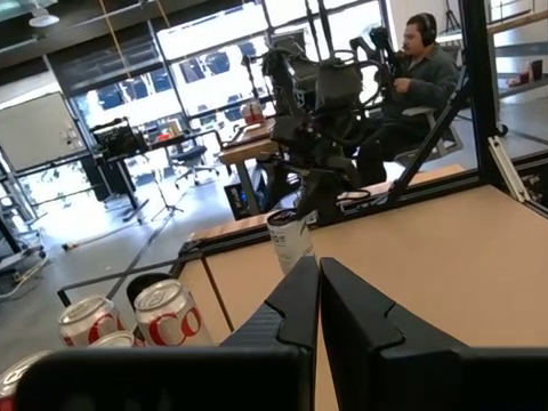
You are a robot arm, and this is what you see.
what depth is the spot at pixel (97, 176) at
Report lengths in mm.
about 4453 millimeters
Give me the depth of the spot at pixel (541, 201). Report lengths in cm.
about 82.9 centimeters
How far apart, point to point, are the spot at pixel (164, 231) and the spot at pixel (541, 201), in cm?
about 332.7 centimeters
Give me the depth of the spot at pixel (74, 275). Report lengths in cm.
about 337.9 centimeters
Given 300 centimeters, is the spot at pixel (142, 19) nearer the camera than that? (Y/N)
N
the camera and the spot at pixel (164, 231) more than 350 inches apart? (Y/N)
N
